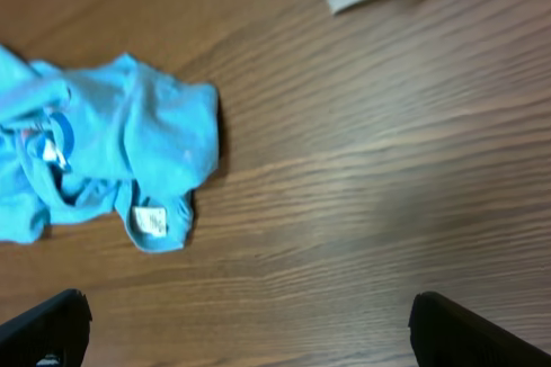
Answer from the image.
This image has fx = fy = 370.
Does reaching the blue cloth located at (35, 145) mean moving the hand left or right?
left
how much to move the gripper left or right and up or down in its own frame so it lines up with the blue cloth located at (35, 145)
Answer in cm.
left: 21.0cm / down: 4.9cm
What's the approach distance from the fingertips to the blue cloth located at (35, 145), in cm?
26.1cm
